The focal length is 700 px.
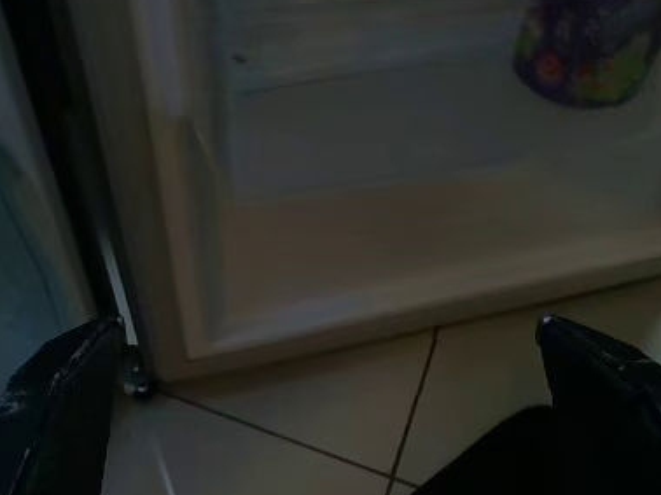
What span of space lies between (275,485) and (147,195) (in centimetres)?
28.8

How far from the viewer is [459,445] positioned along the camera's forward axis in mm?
614

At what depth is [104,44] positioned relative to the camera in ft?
1.106

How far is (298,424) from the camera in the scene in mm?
617

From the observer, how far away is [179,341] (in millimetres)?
548

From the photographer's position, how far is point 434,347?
2.226 feet

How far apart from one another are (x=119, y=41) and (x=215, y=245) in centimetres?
18.5

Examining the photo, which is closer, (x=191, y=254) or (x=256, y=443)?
(x=191, y=254)

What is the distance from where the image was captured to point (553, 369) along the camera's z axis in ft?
0.350

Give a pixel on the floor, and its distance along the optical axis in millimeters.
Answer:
(296,448), 601 millimeters

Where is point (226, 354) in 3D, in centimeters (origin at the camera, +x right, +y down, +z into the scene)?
(-8.8, 9.0, 58.1)

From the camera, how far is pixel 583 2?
1.029ft

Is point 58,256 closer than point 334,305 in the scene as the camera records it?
Yes

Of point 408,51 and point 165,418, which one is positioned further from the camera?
point 165,418

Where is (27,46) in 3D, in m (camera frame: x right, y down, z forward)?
(-0.162, -0.108, 0.362)

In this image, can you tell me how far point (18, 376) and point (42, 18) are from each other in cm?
30.7

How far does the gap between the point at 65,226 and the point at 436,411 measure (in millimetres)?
362

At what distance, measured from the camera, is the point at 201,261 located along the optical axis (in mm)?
491
